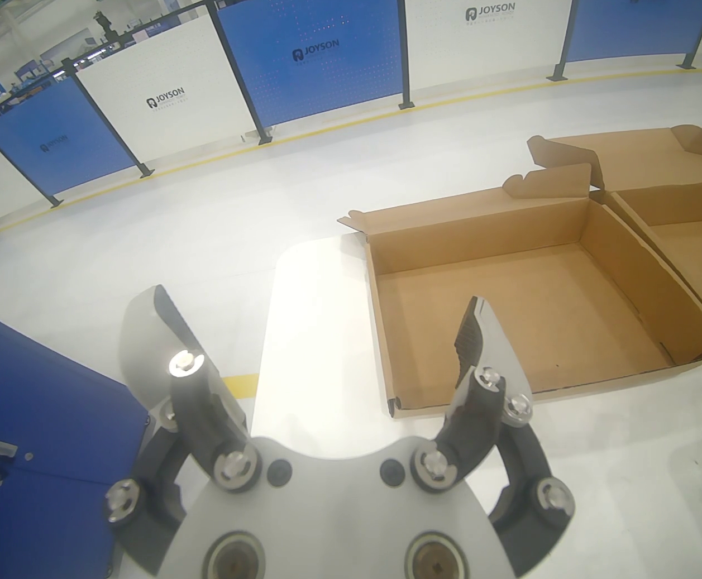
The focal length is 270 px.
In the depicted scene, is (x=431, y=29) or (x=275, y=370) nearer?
(x=275, y=370)

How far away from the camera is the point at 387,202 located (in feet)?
5.79

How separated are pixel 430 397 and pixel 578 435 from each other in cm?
14.2

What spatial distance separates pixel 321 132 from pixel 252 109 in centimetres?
79.2

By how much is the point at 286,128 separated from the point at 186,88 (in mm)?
1066

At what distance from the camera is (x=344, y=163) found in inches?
87.93

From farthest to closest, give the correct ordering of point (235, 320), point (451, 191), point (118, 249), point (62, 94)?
1. point (62, 94)
2. point (118, 249)
3. point (451, 191)
4. point (235, 320)

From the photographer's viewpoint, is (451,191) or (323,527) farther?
(451,191)

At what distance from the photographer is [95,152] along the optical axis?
2863 mm

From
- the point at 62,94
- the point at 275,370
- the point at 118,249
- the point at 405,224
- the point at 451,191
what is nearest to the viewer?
the point at 275,370

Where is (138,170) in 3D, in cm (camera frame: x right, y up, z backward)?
(-268.8, 150.3, -315.0)

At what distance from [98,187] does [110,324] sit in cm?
288.4

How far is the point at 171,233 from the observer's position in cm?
207.5

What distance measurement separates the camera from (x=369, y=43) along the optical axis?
2.32 meters

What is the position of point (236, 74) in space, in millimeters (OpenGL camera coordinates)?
(-1119, 2105, -2463)

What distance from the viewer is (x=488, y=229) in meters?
0.38

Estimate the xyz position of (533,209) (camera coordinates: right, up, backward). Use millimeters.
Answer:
(249, 109, -363)

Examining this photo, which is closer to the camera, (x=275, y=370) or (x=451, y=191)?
(x=275, y=370)

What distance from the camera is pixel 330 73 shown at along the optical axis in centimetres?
251.7

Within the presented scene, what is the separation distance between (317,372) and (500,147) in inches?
88.93

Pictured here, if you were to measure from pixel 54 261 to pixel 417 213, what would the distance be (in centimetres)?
333.2

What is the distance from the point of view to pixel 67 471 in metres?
0.73

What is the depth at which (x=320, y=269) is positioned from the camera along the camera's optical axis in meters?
0.46
